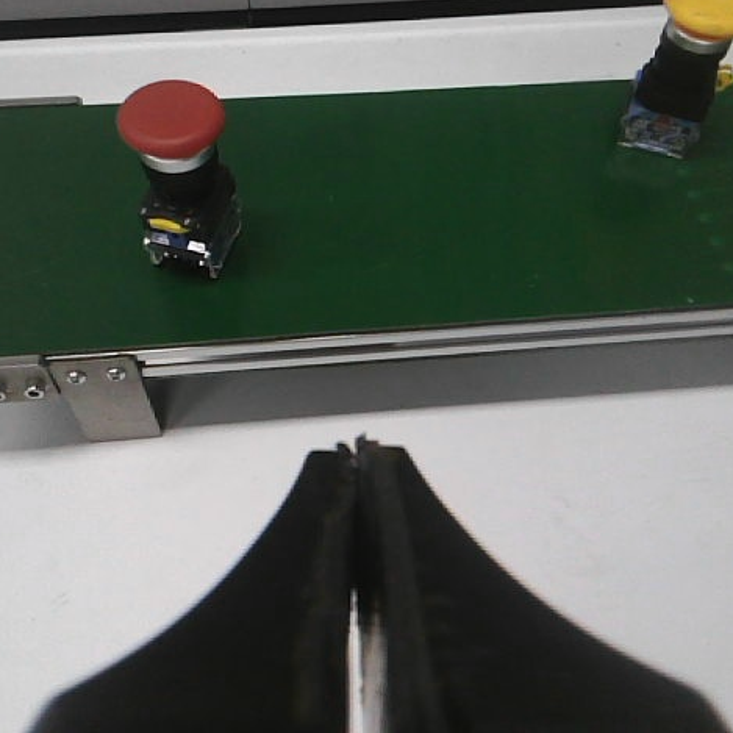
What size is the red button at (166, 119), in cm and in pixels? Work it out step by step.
Physical span ≈ 3.7 cm
Endpoints: (117, 119), (224, 119)
Span in pixels = 224 − 117 = 107 px
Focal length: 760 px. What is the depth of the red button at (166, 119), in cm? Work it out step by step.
Distance from the camera = focal length × physical span / span in pixels = 760 × 3.7 / 107 = 26.3 cm
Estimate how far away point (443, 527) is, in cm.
9.1
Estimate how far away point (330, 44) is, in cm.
53.5
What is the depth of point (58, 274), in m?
0.329
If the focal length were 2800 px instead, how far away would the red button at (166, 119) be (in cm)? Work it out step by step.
Distance from the camera = focal length × physical span / span in pixels = 2800 × 3.7 / 107 = 96.8 cm
